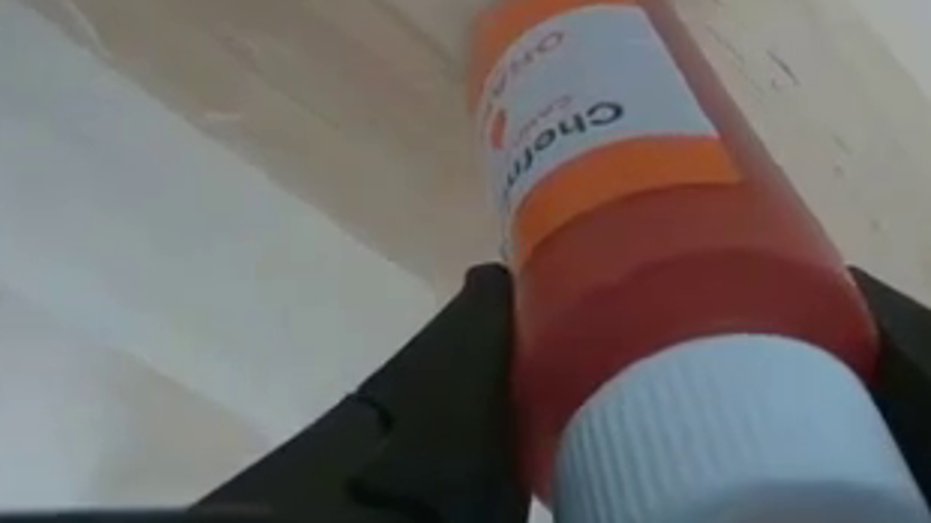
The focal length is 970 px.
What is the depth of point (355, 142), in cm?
16.0
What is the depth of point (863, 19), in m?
0.17
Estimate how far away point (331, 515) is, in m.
0.05
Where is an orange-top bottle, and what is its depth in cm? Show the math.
Position in the image: (695, 341)
Endpoints: (514, 376), (849, 279)
Span in the image = √((849 - 514)² + (376 - 279)²) = 349 px
Physical span ≈ 2.9 cm
Depth = focal length × physical span / span in the image = 970 × 2.9 / 349 = 8.1 cm
